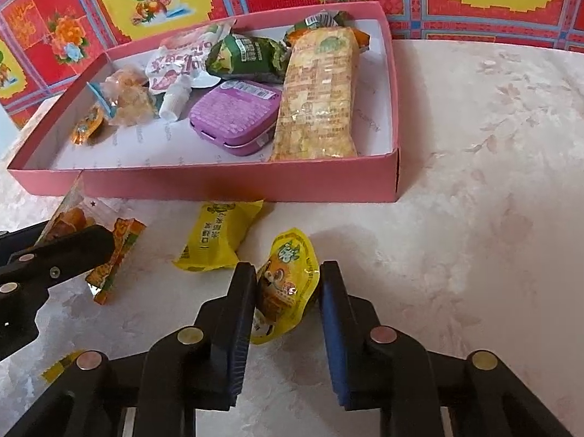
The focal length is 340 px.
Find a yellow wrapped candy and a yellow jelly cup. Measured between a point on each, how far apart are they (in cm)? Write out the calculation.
Yellow wrapped candy: pixel (218, 237), depth: about 13.5 cm
Yellow jelly cup: pixel (288, 283), depth: about 10.9 cm
Gap in the image plane: about 3.1 cm
Depth gap = 13.5 - 10.9 = 2.6 cm
Distance = sqrt(gap in the image plane^2 + depth gap^2) = sqrt(3.1^2 + 2.6^2) = 4.0 cm
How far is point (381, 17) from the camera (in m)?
0.215
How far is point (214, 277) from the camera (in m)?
0.143
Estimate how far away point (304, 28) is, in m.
0.207
